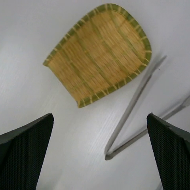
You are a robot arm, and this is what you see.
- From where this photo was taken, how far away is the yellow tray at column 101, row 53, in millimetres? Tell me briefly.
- Along the camera's viewing axis, the yellow tray at column 101, row 53 is 355 mm out.
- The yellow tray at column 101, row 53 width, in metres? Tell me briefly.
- The real-world width of the yellow tray at column 101, row 53 is close to 0.207 m.
